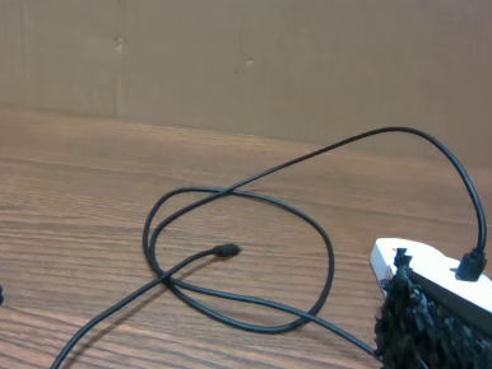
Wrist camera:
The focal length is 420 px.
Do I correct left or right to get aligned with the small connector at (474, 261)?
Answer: From what I can see, right.
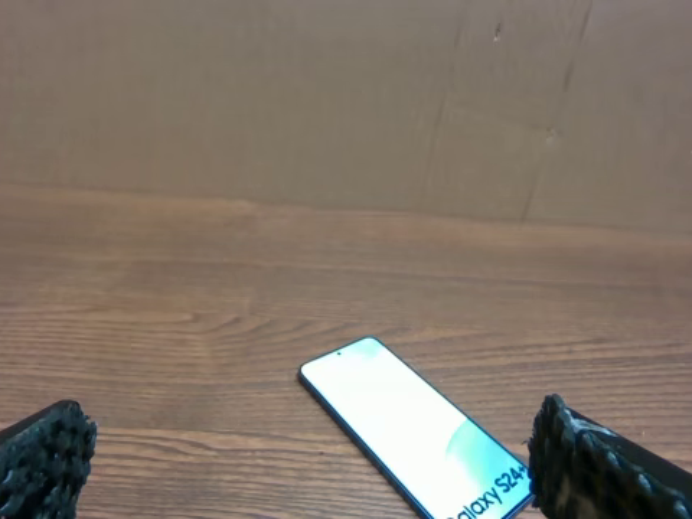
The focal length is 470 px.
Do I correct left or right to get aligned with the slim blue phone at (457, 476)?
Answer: From what I can see, right.
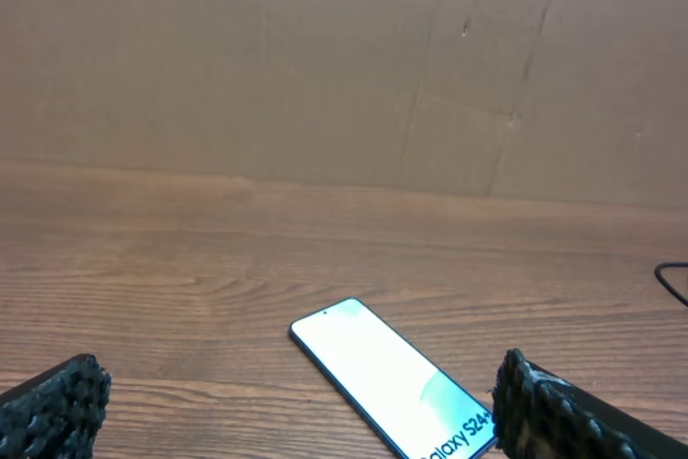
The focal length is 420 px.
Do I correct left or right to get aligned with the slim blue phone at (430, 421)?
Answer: From what I can see, right.
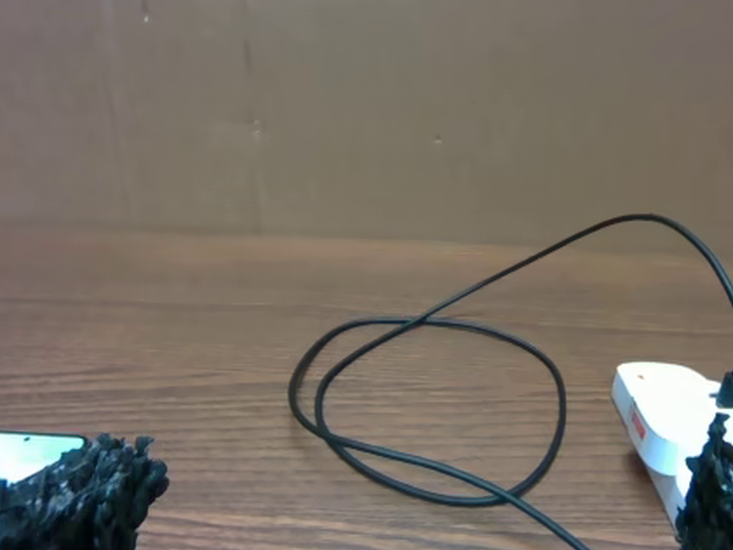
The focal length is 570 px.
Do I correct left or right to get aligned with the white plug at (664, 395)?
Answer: From what I can see, right.
